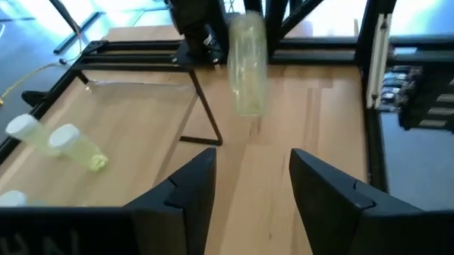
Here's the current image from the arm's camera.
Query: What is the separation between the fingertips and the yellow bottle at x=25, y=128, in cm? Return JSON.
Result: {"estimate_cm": 27.6}
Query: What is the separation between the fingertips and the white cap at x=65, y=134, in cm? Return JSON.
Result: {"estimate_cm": 21.2}
